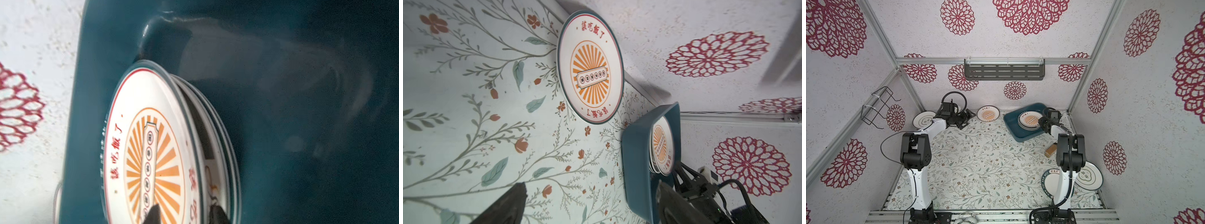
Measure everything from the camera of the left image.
How far is the sunburst plate located at (x=152, y=163) laterally from where the fingertips are? Tell me briefly. -> It comes to 1.1 in left.
How far does the arm still need to advance before the fingertips are even with the sunburst plate located at (x=152, y=163)? Tell me briefly. -> 2.6 in or so.
